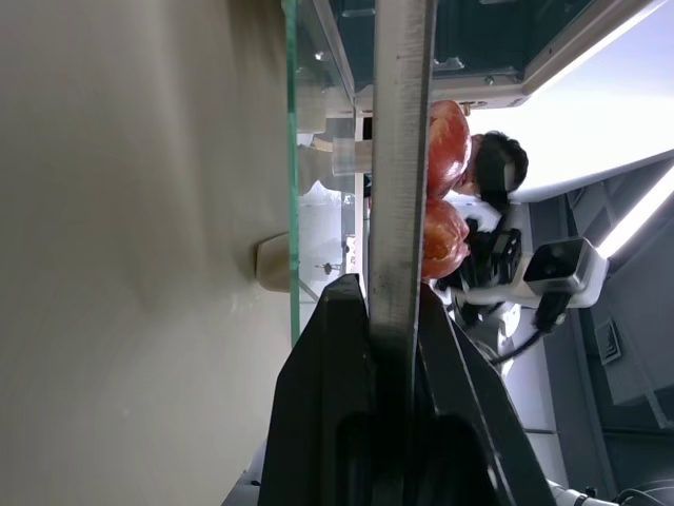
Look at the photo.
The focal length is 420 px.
**How far does the camera sit from the spot at [309, 330], in inches?**
Approx. 2.9 inches.

**distance camera the spot at [413, 245]
(in inches)**
Approx. 2.4 inches.

**which one closer to camera, the spot at [344, 357] or the spot at [483, 82]?**
The spot at [344, 357].

**Tell me how far into the scene the spot at [514, 45] sits, measured from the camera. (in inches)**
Approx. 14.4 inches.

**Is the distance from the camera to the spot at [387, 294] greater than the distance to the spot at [206, 284]? (Y/N)**
N.

**How far does the spot at [413, 245] sit from the spot at [387, 294], in inches?**
Approx. 0.3 inches.

